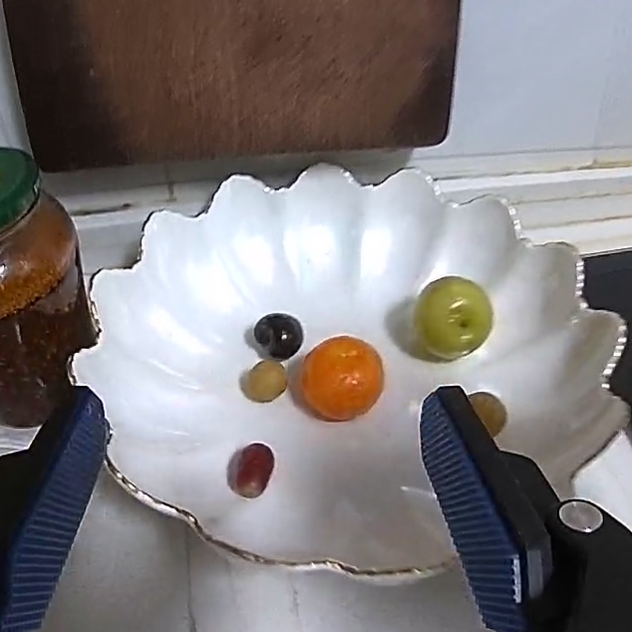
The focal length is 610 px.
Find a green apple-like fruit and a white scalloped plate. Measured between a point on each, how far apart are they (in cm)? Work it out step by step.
Green apple-like fruit: pixel (455, 318), depth ≈ 33.0 cm
White scalloped plate: pixel (527, 259), depth ≈ 35.5 cm
Difference across the image ≈ 6.5 cm
Depth difference = 35.5 - 33.0 = 2.5 cm
Total distance = √(difference across the image² + depth difference²) = √(6.5² + 2.5²) = 7.0 cm
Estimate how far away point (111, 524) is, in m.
0.285
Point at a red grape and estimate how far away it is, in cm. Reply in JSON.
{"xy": [252, 470], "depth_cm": 28.4}
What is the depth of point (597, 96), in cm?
41.5
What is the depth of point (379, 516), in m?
0.274
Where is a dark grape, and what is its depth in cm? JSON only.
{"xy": [277, 334], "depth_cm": 34.9}
